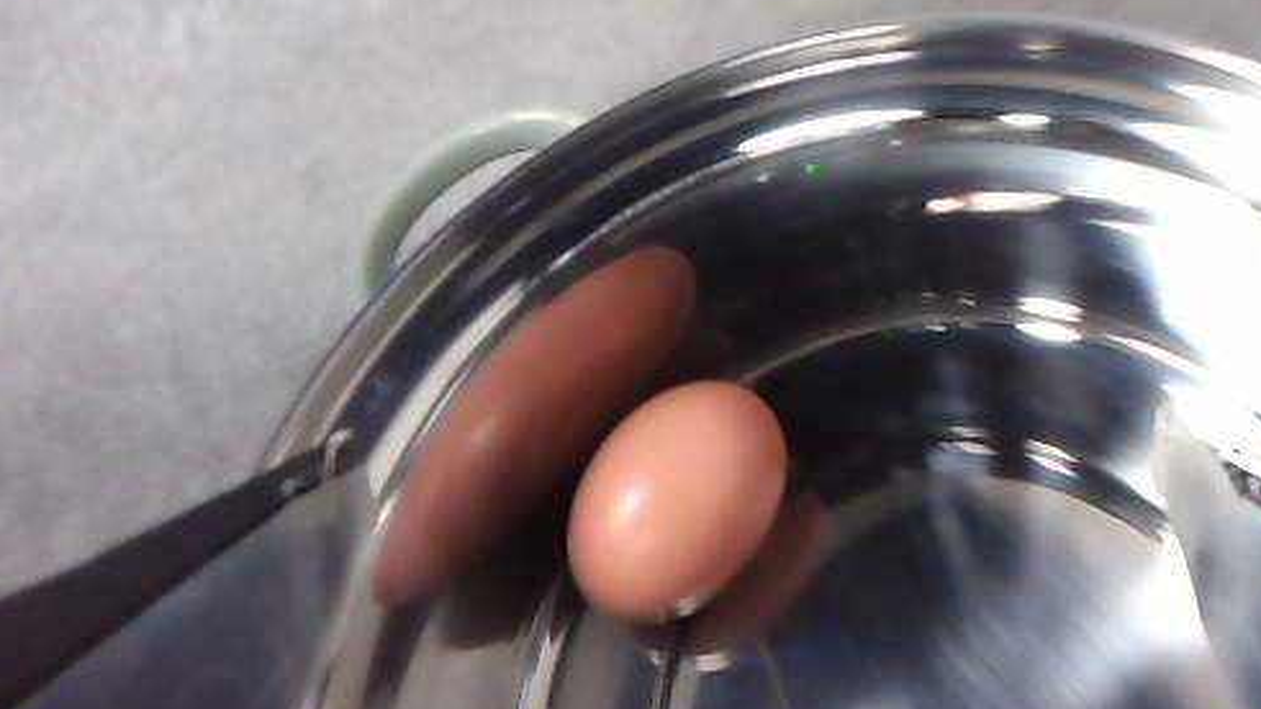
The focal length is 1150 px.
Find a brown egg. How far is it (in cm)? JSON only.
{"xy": [679, 497], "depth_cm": 23.4}
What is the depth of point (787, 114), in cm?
23.3
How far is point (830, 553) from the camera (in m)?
0.275
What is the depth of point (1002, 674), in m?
0.255
